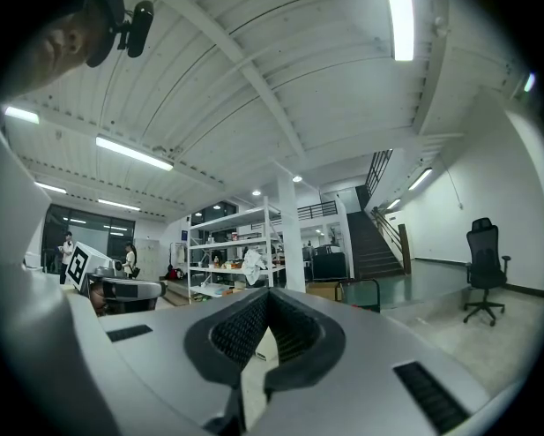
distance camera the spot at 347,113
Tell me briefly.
The camera is 4.6 feet from the spot at 347,113.
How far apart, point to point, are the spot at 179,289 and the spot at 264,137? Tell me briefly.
Straight line: 15.1 feet.
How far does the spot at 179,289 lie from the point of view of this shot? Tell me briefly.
The spot at 179,289 sits about 10.9 feet away.
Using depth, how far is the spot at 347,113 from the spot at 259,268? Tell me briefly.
I'd say 7.8 feet.
